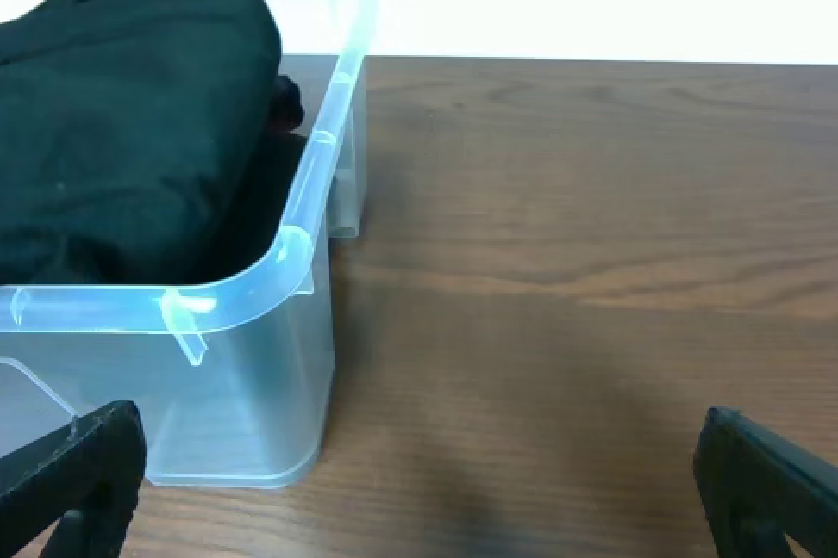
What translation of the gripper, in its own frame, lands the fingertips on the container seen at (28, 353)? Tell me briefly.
You'd move 12.2 centimetres left, 3.1 centimetres down and 7.0 centimetres forward.
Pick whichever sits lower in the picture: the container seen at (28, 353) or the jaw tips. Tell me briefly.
In the picture, the jaw tips appear lower than the container seen at (28, 353).
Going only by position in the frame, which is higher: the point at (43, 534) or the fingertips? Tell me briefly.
The fingertips are higher in the frame.
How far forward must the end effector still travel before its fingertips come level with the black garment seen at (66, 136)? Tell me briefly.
12.8 centimetres ahead.
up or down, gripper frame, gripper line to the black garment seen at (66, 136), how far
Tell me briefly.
Target offset 2.3 centimetres up.
